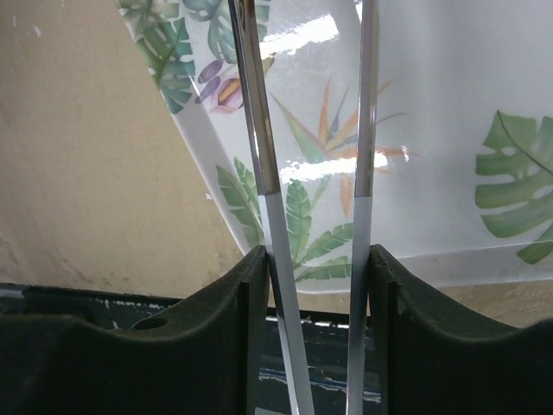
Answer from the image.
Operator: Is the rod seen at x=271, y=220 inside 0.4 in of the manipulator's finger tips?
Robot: No.
